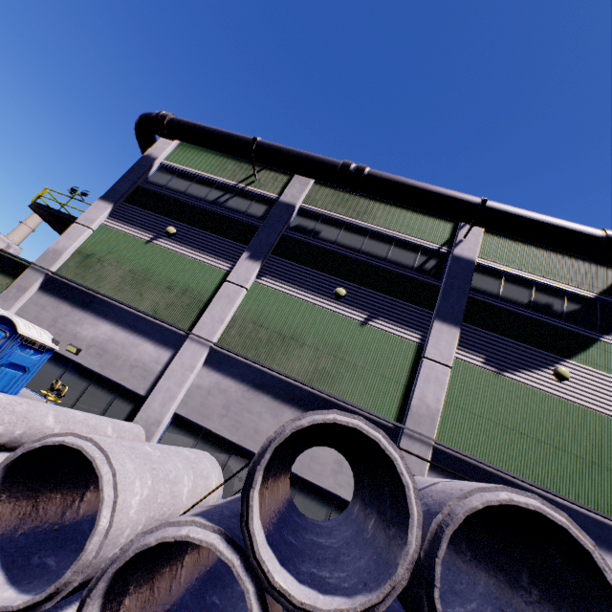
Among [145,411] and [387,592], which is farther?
[145,411]

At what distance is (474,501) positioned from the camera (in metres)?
3.45

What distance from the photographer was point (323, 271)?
12617mm

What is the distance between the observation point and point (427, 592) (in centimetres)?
313

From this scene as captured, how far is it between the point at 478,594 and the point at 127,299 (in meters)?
13.3

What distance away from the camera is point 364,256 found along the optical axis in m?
12.9

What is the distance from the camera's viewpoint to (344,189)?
13.5m

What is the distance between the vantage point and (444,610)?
5.04 metres

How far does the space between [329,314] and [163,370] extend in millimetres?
6343

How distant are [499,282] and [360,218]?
249 inches

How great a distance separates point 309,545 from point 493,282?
11.5 meters

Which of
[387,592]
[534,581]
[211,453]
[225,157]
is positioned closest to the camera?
[387,592]

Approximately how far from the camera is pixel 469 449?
9438 mm

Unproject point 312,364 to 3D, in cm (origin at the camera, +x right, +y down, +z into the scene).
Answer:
(22, 208, 1080)

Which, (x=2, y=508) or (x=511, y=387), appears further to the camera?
(x=511, y=387)

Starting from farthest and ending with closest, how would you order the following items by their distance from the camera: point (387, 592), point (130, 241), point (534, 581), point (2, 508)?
point (130, 241) → point (2, 508) → point (534, 581) → point (387, 592)

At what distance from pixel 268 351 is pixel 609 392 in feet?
37.8

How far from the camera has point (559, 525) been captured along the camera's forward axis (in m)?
3.34

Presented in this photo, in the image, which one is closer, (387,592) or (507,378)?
(387,592)

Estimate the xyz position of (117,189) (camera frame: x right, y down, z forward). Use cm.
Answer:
(-916, -564, 1484)

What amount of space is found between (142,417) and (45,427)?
13.6ft

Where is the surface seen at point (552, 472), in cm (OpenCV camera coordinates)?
(732, 496, 910)

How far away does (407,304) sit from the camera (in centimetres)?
1180
